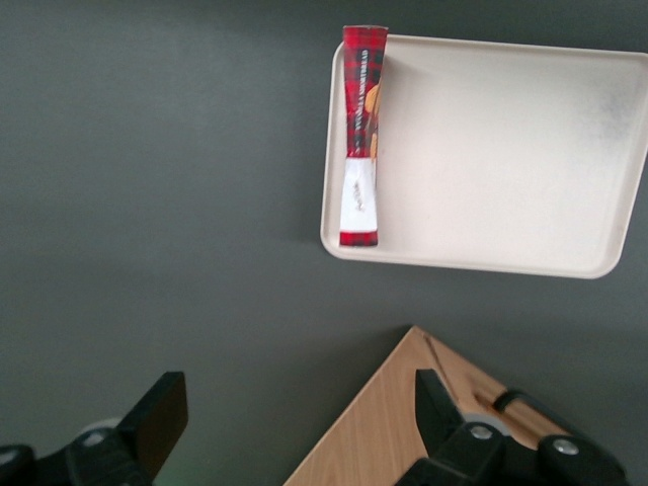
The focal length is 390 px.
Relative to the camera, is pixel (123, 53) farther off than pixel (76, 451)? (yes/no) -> yes
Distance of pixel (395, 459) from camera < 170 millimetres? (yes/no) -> no
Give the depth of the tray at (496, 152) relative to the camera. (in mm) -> about 475 millimetres
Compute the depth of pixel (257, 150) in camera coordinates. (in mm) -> about 487 millimetres
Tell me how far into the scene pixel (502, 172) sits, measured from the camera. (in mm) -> about 480 millimetres
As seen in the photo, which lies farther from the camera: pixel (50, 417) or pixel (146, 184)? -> pixel (50, 417)
